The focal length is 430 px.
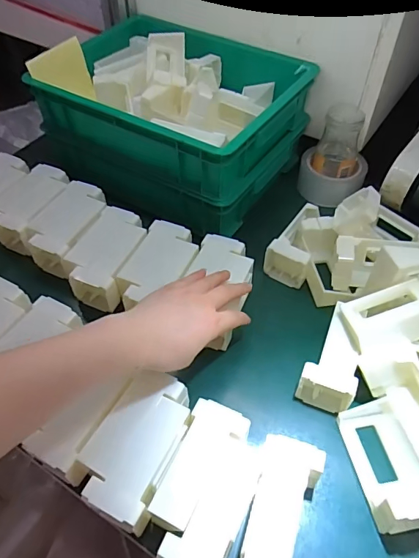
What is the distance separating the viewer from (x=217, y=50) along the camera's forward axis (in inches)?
26.35

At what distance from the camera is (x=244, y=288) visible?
484 mm

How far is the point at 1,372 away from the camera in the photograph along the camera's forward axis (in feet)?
0.992

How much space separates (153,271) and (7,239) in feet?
0.785

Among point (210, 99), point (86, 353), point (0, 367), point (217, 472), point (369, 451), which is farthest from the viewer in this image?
point (210, 99)

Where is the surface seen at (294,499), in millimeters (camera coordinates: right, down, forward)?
(69, 181, 355)

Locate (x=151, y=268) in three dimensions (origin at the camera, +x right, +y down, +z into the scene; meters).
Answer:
(-0.070, -0.013, 0.521)

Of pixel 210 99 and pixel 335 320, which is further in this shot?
pixel 210 99

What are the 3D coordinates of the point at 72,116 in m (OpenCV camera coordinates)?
(-0.189, -0.224, 0.598)

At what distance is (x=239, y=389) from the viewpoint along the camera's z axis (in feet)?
1.548

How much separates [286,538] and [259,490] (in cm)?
4.0

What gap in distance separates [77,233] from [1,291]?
116mm

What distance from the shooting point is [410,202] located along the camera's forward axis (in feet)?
1.911

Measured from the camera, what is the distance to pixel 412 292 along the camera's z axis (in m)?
0.436

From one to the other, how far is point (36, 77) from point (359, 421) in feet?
1.962

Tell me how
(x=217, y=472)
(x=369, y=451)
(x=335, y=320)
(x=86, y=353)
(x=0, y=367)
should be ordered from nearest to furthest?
(x=0, y=367)
(x=86, y=353)
(x=217, y=472)
(x=369, y=451)
(x=335, y=320)

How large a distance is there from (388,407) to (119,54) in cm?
65.1

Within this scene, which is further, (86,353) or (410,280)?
(410,280)

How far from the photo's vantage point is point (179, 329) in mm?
376

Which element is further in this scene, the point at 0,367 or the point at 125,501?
the point at 125,501

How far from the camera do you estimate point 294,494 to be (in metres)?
0.357

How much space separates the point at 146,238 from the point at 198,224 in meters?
0.093

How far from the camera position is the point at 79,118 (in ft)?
1.948
